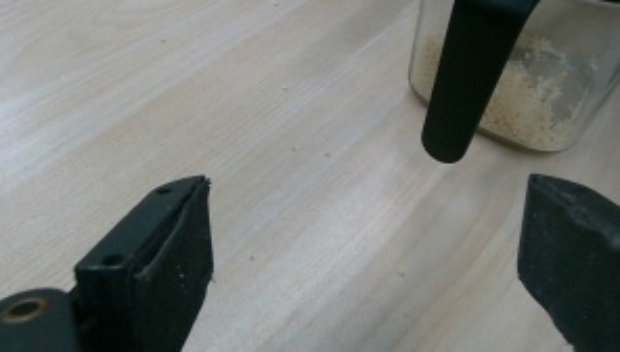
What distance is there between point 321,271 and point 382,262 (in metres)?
0.020

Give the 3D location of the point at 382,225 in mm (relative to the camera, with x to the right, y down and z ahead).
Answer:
(25, 17, 157)

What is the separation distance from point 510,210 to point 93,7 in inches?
8.83

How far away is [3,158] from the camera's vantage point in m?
0.177

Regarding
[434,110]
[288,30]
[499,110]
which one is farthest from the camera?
[288,30]

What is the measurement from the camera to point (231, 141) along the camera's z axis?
0.595 feet

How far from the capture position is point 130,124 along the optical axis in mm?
187

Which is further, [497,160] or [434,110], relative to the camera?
[497,160]

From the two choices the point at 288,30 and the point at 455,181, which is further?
the point at 288,30

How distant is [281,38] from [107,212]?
11.4cm

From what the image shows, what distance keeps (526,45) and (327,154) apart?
7.9 centimetres

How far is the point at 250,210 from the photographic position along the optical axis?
6.36 inches

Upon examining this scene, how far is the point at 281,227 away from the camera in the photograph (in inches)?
6.20

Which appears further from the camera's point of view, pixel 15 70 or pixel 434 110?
pixel 15 70

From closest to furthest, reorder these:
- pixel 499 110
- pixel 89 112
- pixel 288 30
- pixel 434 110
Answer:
pixel 434 110 < pixel 499 110 < pixel 89 112 < pixel 288 30

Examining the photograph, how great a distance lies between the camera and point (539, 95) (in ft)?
0.499

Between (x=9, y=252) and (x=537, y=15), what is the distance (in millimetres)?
183

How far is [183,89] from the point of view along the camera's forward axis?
0.654 feet

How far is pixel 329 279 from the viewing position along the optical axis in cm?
14.5

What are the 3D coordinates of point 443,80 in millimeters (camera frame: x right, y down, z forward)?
(39, -28, 131)

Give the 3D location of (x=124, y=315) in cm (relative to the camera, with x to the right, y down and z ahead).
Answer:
(-2.6, 2.0, 6.5)

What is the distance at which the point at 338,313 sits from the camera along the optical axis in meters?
0.139

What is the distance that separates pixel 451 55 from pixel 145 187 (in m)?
0.115
